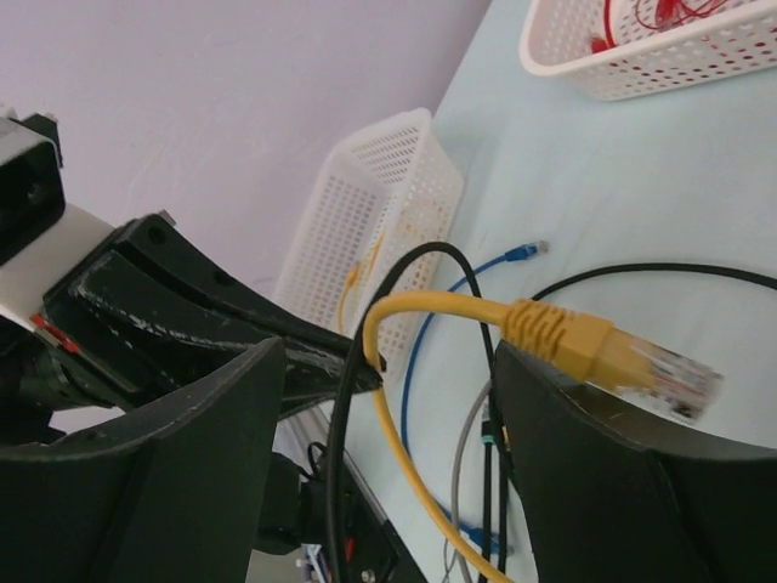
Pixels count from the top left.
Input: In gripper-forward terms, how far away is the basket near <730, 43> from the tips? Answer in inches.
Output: About 10.1 inches.
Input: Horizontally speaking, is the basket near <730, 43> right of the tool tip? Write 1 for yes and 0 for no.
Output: 1
